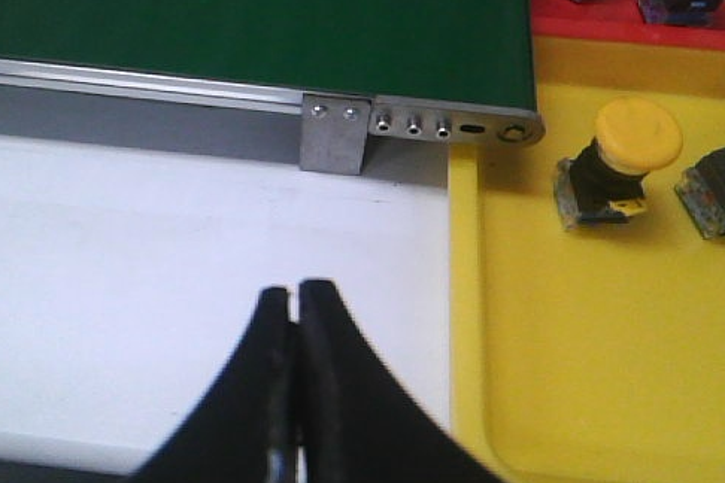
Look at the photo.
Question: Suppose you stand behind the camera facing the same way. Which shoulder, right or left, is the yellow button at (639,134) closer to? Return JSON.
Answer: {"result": "right"}

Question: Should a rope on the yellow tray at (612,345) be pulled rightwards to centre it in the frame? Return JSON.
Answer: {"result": "no"}

